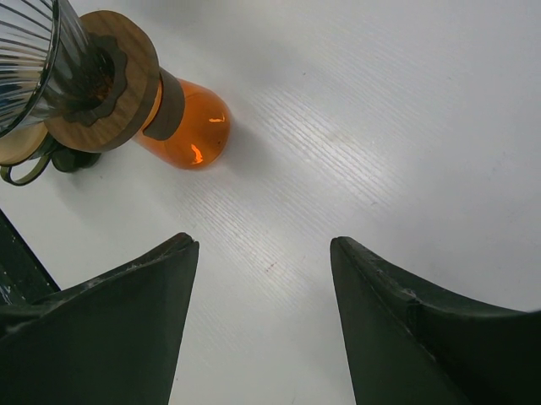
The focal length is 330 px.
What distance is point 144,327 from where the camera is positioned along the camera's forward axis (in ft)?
0.29

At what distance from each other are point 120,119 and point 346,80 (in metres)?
0.20

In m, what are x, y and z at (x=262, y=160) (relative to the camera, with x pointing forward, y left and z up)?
(0.335, 0.006, 0.040)

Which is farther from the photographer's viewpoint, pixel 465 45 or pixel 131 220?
pixel 131 220

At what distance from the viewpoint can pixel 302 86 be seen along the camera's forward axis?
327 mm

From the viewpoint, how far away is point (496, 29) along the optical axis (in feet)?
0.91

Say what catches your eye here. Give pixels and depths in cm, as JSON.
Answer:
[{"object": "orange carafe", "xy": [188, 126], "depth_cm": 29.2}]

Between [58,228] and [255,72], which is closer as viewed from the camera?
[255,72]

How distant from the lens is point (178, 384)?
34.7 cm

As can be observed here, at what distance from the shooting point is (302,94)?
327mm

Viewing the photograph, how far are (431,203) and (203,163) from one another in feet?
0.72

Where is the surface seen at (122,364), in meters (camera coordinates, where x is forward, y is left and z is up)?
(0.076, 0.034, -0.038)

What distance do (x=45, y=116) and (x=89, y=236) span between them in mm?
254

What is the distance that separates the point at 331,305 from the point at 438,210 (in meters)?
0.12

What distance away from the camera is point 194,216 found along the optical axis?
1.165 ft

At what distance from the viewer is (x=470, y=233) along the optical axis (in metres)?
0.27

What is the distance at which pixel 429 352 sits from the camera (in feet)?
0.20

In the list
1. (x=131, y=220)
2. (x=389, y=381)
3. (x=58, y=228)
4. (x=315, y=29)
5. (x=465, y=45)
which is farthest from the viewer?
(x=58, y=228)
